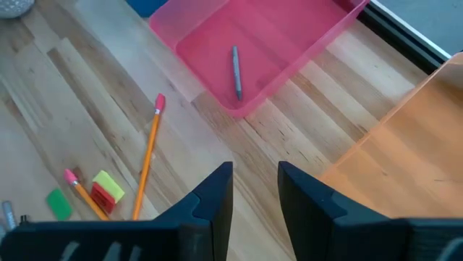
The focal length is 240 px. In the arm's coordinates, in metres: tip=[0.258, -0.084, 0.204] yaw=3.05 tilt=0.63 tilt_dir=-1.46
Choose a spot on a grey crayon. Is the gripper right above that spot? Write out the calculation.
Grey crayon: at (236, 71)
Where the gripper would land: (267, 186)
Error right in the picture: about -0.041 m
Error up in the picture: about 0.166 m
Picture right, in the arm's axes = (cos(yaw), sin(yaw)) = (cos(3.05), sin(3.05)) = (-0.996, 0.091)
Picture up, in the arm's axes = (-sin(yaw), cos(yaw)) = (-0.091, -0.996)
Move = error right * picture right + error up * picture up = -0.041 * (-0.996, 0.091) + 0.166 * (-0.091, -0.996) = (0.026, -0.169) m
Target = tip + move = (0.258, -0.084) + (0.026, -0.169) = (0.284, -0.253) m
Distance to move = sqrt(0.026^2 + (-0.169)^2) = 0.171 m
Lined up (within 0.02 m)? 0.171 >= 0.02, so no
